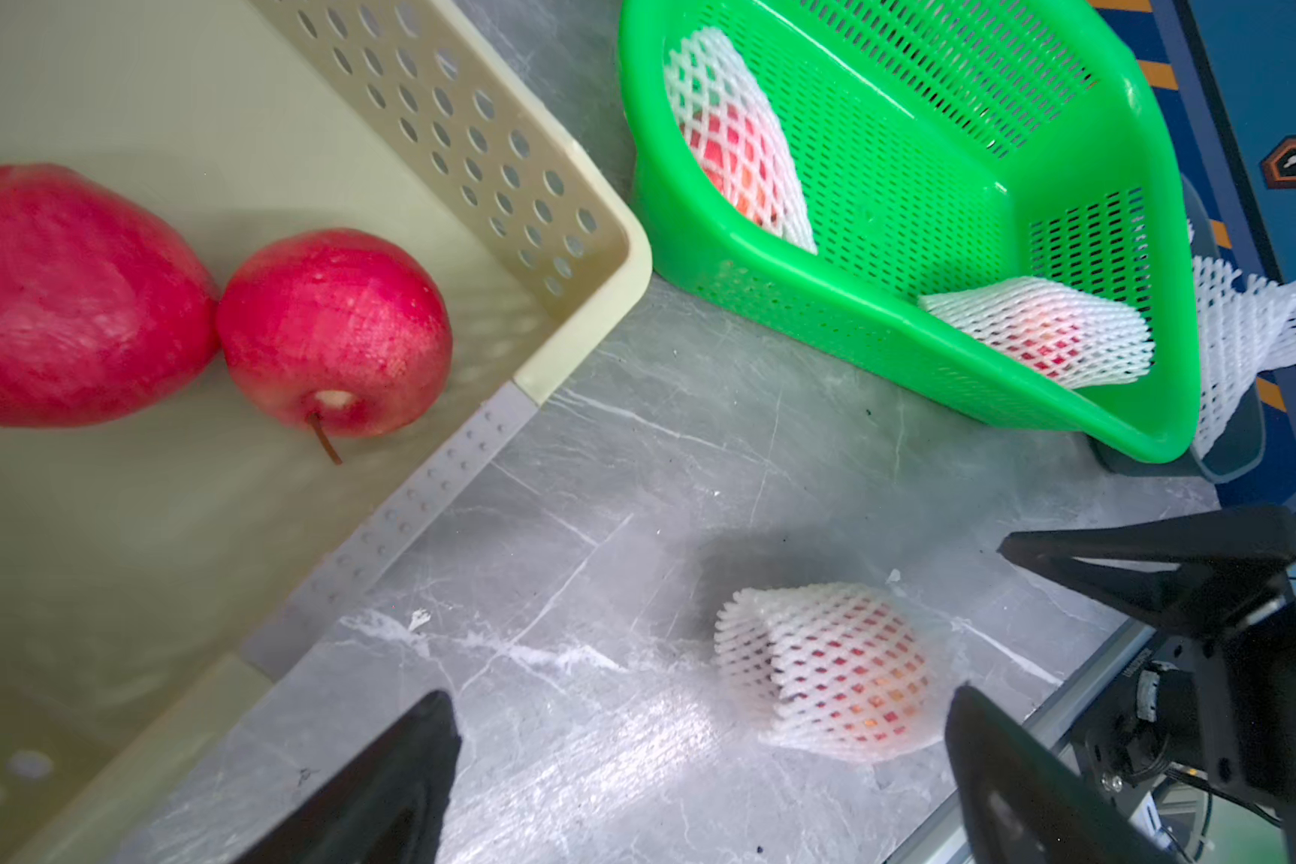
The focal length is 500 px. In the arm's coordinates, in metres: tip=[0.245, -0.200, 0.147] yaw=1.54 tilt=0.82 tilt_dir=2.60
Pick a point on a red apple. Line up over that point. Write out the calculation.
Red apple: at (107, 290)
Where the gripper would land: (556, 627)
Gap right in the image ~ -0.126 m
Gap up in the image ~ 0.087 m
Image right, in the arm's axes = (cos(yaw), sin(yaw)) = (cos(1.54), sin(1.54)) = (0.031, 1.000)
Image up, in the arm's axes = (-sin(yaw), cos(yaw)) = (-1.000, 0.031)
Move = gap right * image right + gap up * image up = -0.126 * (0.031, 1.000) + 0.087 * (-1.000, 0.031) = (-0.091, -0.123) m
New position = tip + move = (0.245, -0.200) + (-0.091, -0.123) = (0.154, -0.323) m
Length of the move = sqrt((-0.091)**2 + (-0.123)**2) = 0.153 m
Lined up already (within 0.02 m)? 0.153 >= 0.02, so no
